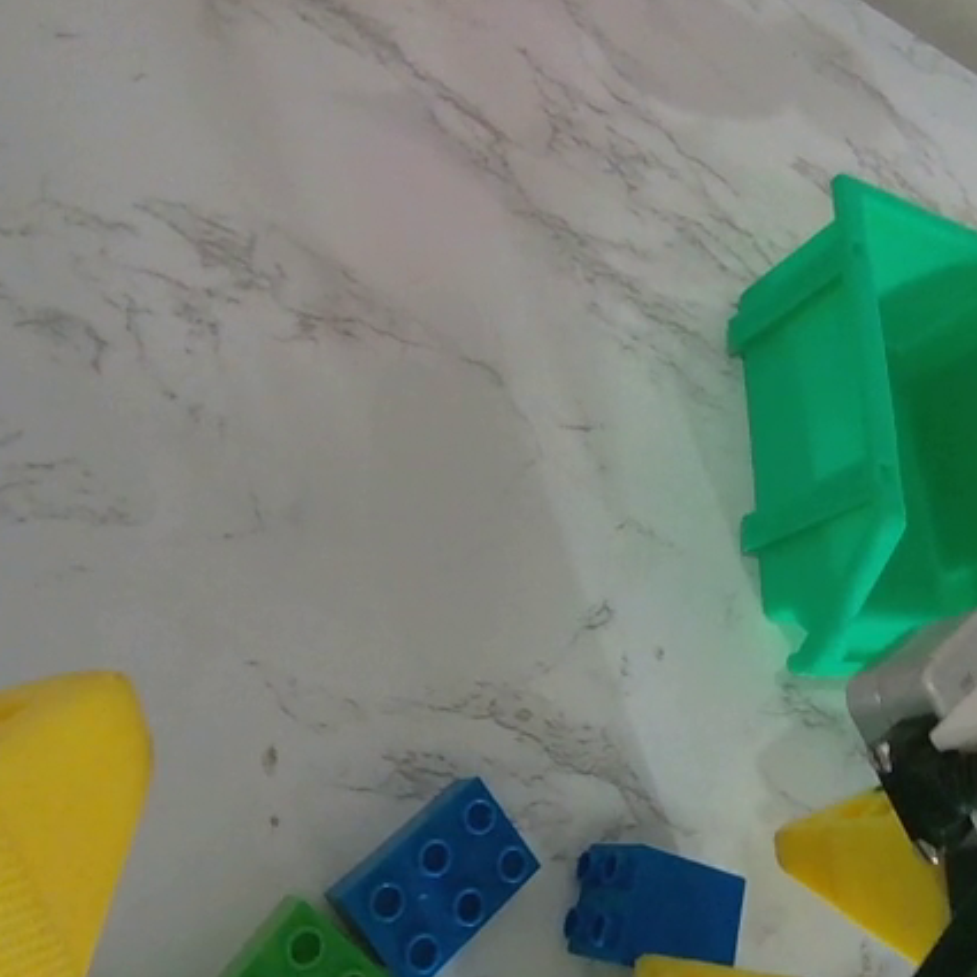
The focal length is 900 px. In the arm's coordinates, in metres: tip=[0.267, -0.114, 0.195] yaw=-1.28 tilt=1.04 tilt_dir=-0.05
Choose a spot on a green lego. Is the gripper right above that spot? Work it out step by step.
Green lego: pixel (297, 957)
Spot straight below the gripper: (256, 802)
Error right in the image ≈ 0.011 m
Error up in the image ≈ -0.036 m
Image right, in the arm's axes = (cos(yaw), sin(yaw)) = (cos(-1.28), sin(-1.28)) = (0.287, -0.958)
Image up, in the arm's axes = (-sin(yaw), cos(yaw)) = (0.958, 0.287)
Move = error right × image right + error up × image up = 0.011 × (0.287, -0.958) + (-0.036) × (0.958, 0.287) = (-0.031, -0.021) m
Goal = tip + move = (0.267, -0.114) + (-0.031, -0.021) = (0.236, -0.135) m
Distance to move = √((-0.031)² + (-0.021)²) = 0.037 m
Lined up (within 0.02 m)? 0.037 ≥ 0.02, so no
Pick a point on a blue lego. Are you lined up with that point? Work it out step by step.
Blue lego: pixel (440, 877)
Spot straight below the gripper: (256, 802)
Error right in the image ≈ 0.046 m
Error up in the image ≈ -0.018 m
Image right, in the arm's axes = (cos(yaw), sin(yaw)) = (cos(-1.28), sin(-1.28)) = (0.287, -0.958)
Image up, in the arm's axes = (-sin(yaw), cos(yaw)) = (0.958, 0.287)
Move = error right × image right + error up × image up = 0.046 × (0.287, -0.958) + (-0.018) × (0.958, 0.287) = (-0.004, -0.049) m
Goal = tip + move = (0.267, -0.114) + (-0.004, -0.049) = (0.263, -0.163) m
Distance to move = √((-0.004)² + (-0.049)²) = 0.049 m
Lined up (within 0.02 m)? 0.049 ≥ 0.02, so no
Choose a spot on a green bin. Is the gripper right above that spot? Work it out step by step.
Green bin: pixel (925, 467)
Spot straight below the gripper: (256, 802)
Error right in the image ≈ 0.275 m
Error up in the image ≈ 0.157 m
Image right, in the arm's axes = (cos(yaw), sin(yaw)) = (cos(-1.28), sin(-1.28)) = (0.287, -0.958)
Image up, in the arm's axes = (-sin(yaw), cos(yaw)) = (0.958, 0.287)
Move = error right × image right + error up × image up = 0.275 × (0.287, -0.958) + 0.157 × (0.958, 0.287) = (0.229, -0.218) m
Goal = tip + move = (0.267, -0.114) + (0.229, -0.218) = (0.496, -0.332) m
Distance to move = √(0.229² + (-0.218)²) = 0.316 m
Lined up (within 0.02 m)? 0.316 ≥ 0.02, so no
